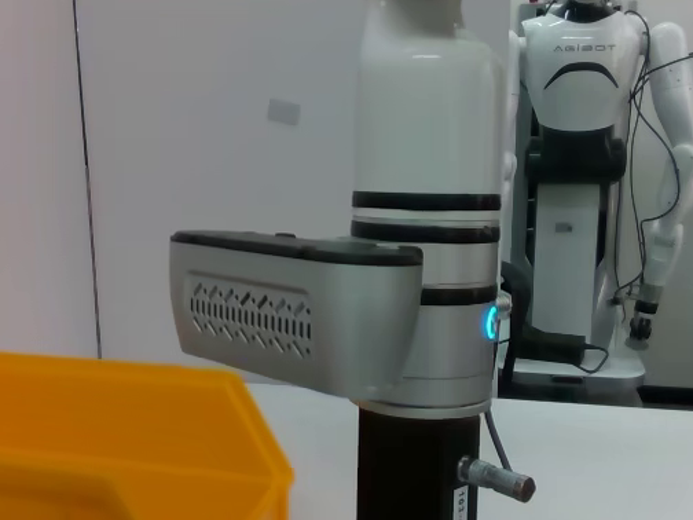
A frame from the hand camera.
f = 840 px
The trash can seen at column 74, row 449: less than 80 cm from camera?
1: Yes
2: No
1: Yes
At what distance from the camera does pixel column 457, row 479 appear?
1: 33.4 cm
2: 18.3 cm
1: 33.4 cm
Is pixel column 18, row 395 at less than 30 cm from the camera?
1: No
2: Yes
1: No
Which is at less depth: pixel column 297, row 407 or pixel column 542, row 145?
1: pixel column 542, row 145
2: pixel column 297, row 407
2: pixel column 297, row 407
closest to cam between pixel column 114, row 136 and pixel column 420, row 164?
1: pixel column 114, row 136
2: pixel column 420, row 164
2: pixel column 420, row 164
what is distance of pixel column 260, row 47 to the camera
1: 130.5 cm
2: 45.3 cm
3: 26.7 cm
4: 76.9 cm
4: 76.9 cm
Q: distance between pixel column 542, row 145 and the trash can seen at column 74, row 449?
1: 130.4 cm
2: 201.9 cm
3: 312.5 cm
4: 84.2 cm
2: 201.9 cm
